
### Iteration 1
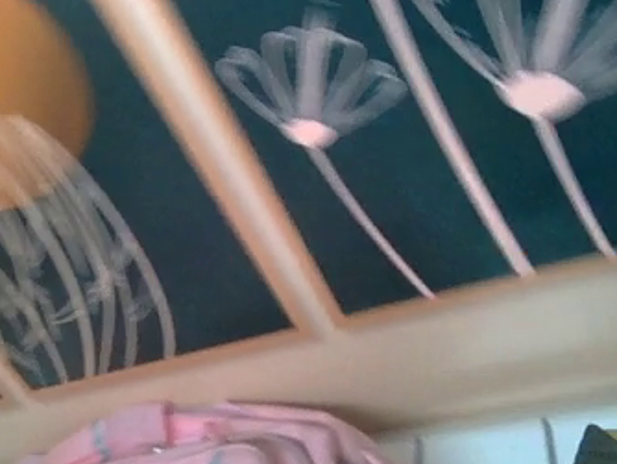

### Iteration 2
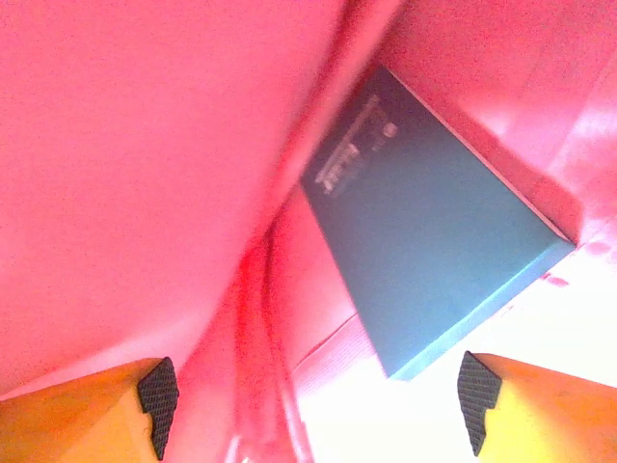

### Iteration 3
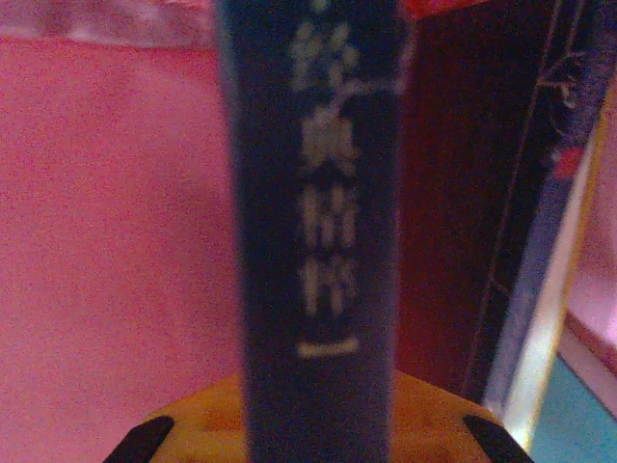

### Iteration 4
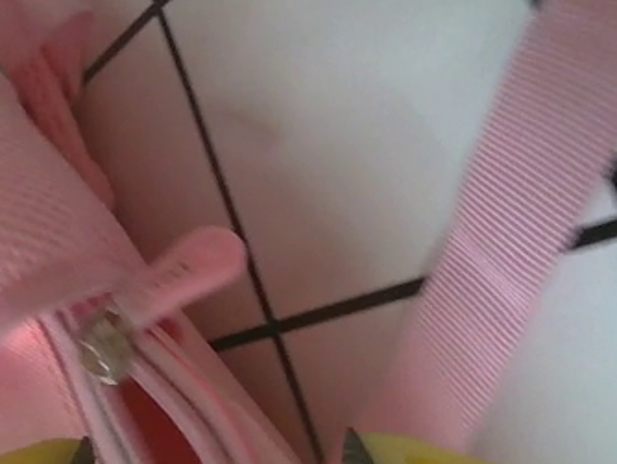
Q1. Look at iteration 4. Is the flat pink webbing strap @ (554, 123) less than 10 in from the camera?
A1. yes

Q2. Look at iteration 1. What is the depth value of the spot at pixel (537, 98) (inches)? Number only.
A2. 19

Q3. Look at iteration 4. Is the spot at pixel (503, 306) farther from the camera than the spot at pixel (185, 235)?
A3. no

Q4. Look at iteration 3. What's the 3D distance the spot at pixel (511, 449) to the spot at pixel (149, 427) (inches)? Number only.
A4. 2

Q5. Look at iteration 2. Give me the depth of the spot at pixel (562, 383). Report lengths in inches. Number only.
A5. 3

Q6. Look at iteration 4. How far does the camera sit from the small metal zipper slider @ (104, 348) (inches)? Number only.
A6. 6

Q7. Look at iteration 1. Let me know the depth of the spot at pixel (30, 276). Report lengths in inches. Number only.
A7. 25

